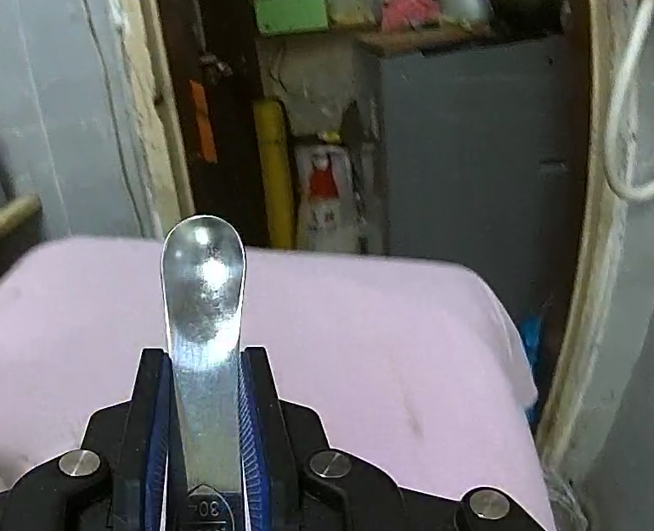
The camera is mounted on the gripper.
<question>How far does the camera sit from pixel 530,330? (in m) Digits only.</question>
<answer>1.184</answer>
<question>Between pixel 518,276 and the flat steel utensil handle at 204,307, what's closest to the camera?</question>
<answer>flat steel utensil handle at 204,307</answer>
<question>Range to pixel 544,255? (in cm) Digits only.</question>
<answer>121.8</answer>
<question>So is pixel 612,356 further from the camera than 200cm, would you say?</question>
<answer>No.</answer>
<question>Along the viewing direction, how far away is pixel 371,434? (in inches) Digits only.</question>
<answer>12.3</answer>
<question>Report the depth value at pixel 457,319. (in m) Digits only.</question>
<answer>0.414</answer>
